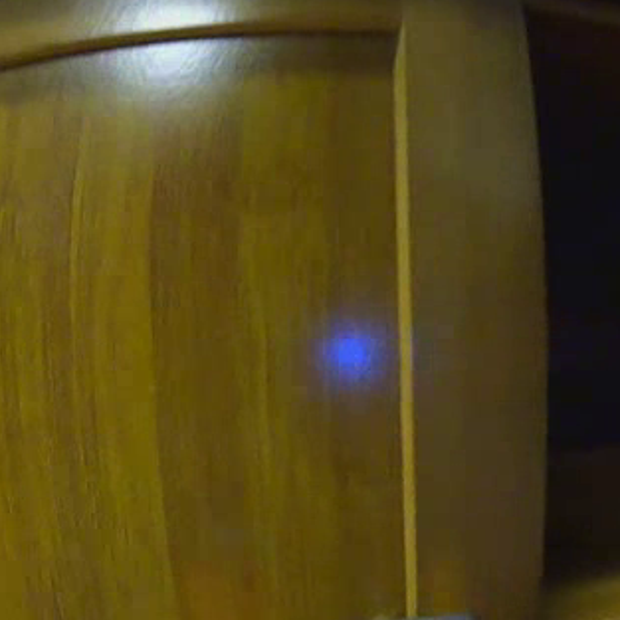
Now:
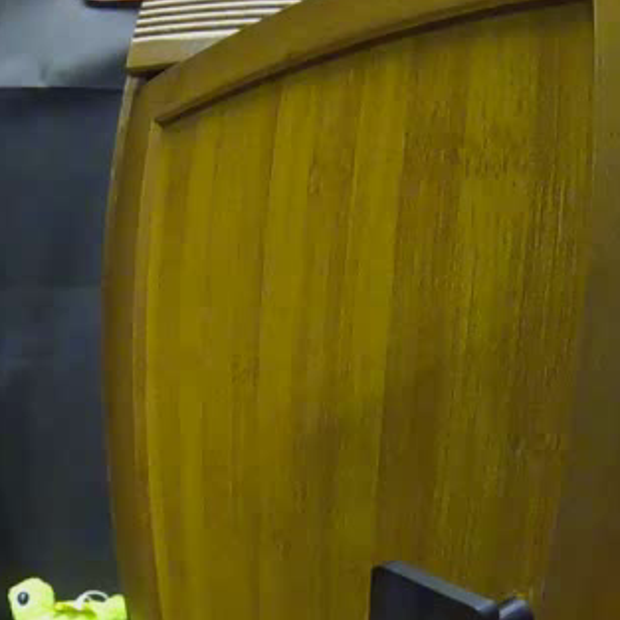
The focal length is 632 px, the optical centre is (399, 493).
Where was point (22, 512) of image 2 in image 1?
out of view
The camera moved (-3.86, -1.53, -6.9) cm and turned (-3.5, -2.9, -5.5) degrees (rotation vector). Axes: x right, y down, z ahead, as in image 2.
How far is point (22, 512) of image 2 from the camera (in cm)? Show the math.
In image 1: out of view, so can't triangulate
Estimated depth ≈ 50.3 cm
